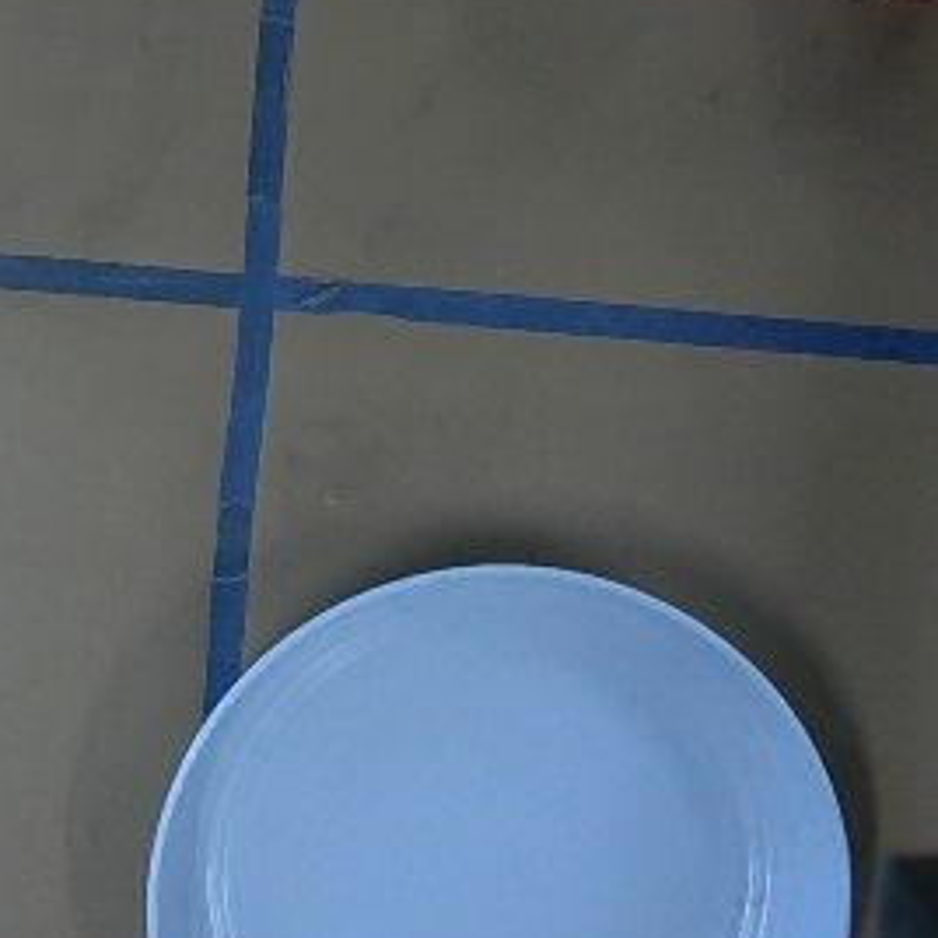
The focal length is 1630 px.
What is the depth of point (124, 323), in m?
0.47
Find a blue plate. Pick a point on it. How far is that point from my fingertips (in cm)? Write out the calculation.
Where the fingertips would meet: at (371, 901), depth: about 16.0 cm
Blue plate: at (502, 866), depth: about 48.2 cm
Ahead = object depth - fingertip depth = 48.2 - 16.0 = 32.2 cm
Right of the fingertips: about 6.2 cm
Down from the fingertips: about 10.6 cm
Total distance = sqrt(ahead^2 + right^2 + down^2) = sqrt(32.2^2 + 6.2^2 + 10.6^2) = 34.5 cm
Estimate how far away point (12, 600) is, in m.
0.48
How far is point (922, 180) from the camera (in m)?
0.47
